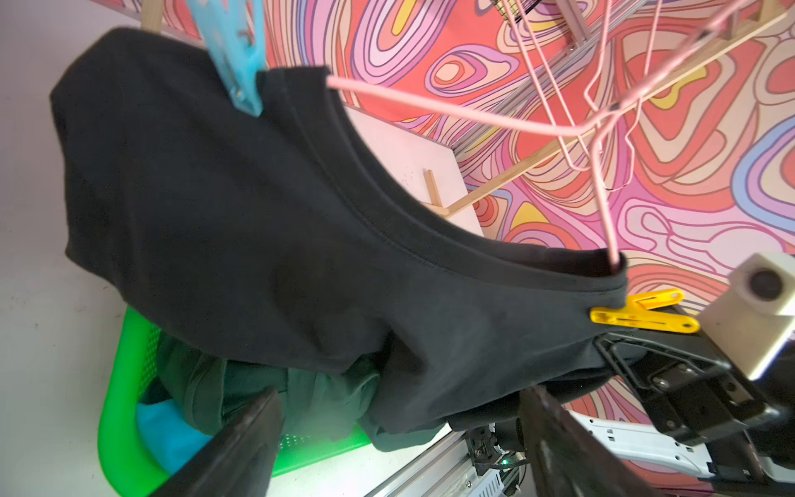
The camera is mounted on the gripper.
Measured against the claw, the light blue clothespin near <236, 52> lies left.
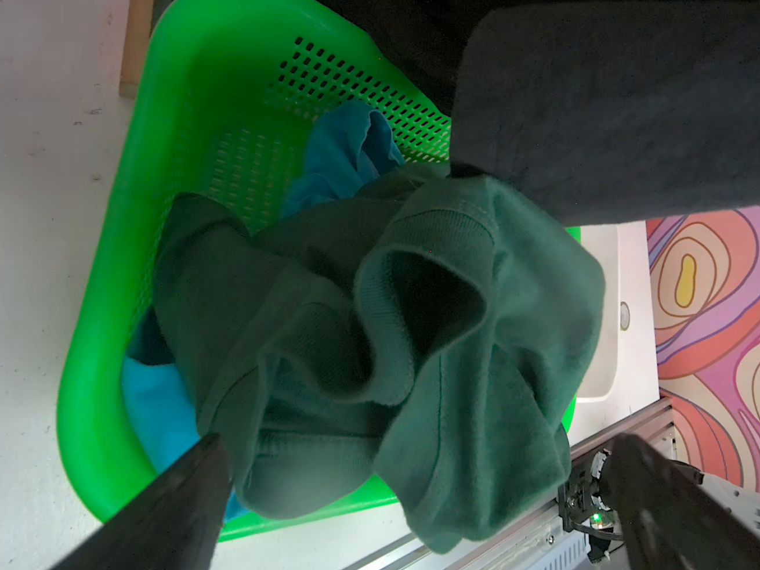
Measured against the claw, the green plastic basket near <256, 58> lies left.
